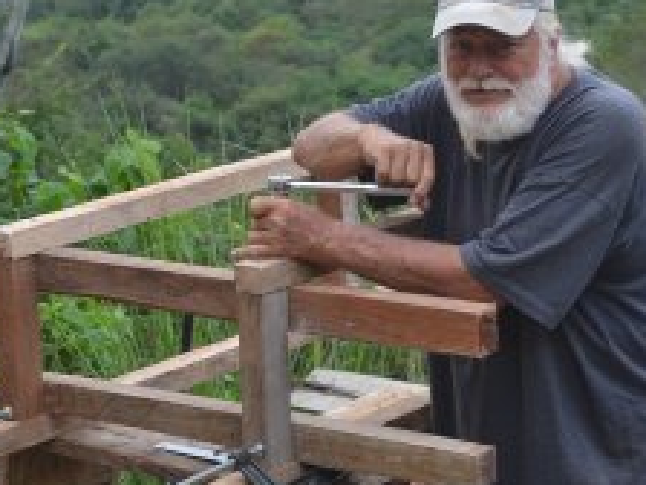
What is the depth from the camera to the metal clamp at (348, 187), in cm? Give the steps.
Edge pixels: (267, 182), (411, 192)
Physical size across the line of sight ~ 24.5 cm
Size in the image = sqrt((411 - 267)**2 + (192 - 182)**2) = 144 px
Focal length ~ 2380 px
Depth = focal length * physical size / size in the image = 2380 * 24.5 / 144 = 404.9 cm
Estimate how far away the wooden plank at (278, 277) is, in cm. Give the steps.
Edge pixels: (234, 277), (314, 277)
Physical size across the line of sight ~ 13.2 cm
Size in the image = 314 - 234 = 80 px
Depth = focal length * physical size / size in the image = 2380 * 13.2 / 80 = 392.7 cm
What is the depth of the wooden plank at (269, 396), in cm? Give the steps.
Edge pixels: (264, 293), (275, 479)
Physical size across the line of sight ~ 31.2 cm
Size in the image = sqrt((275 - 264)**2 + (479 - 293)**2) = 186 px
Depth = focal length * physical size / size in the image = 2380 * 31.2 / 186 = 399.2 cm
